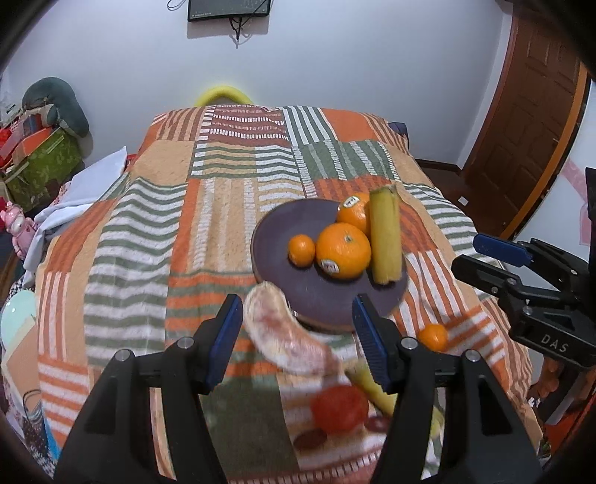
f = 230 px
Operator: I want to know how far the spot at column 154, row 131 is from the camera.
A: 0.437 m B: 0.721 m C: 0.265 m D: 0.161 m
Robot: A
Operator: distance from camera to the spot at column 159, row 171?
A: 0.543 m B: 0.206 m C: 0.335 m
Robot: C
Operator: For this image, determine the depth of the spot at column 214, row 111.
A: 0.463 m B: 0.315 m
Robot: A
